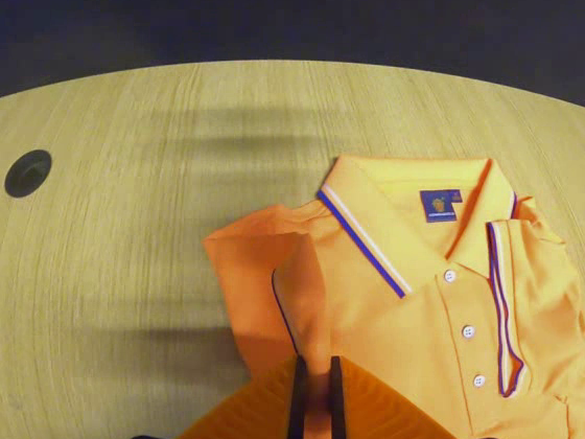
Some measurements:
How far back from the lens is the light wooden table seen at (88, 281)?
0.213 metres or so.

how far away is the orange polo shirt seen at (443, 333) from the camera in this shot
The orange polo shirt seen at (443, 333) sits about 0.205 metres away.

For the spot at (319, 360) and the spot at (568, 240), whose distance to the camera is larger?
I think the spot at (568, 240).

How much is the distance from the orange polo shirt seen at (443, 333) to the light wooden table seen at (88, 281)?
Approximately 0.262 metres.

Can you tell how far the spot at (550, 273) is from the camera?
0.206 metres or so.

ok so the spot at (214, 78) and the spot at (442, 260), which one is further away from the camera in this shot
The spot at (214, 78) is the farther one.

So how far away from us is the spot at (305, 325) in this picture?
Roughly 0.148 metres.

Tell me how far into the scene the spot at (151, 181) sits, measured from the camera.
About 0.257 metres from the camera.

